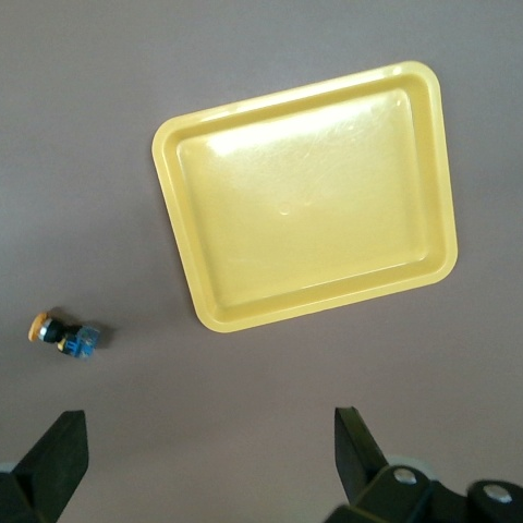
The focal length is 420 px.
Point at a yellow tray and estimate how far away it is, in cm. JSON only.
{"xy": [198, 294], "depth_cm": 51.9}
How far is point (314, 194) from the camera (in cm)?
52.0
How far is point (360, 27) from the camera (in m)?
0.476
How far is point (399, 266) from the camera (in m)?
0.545
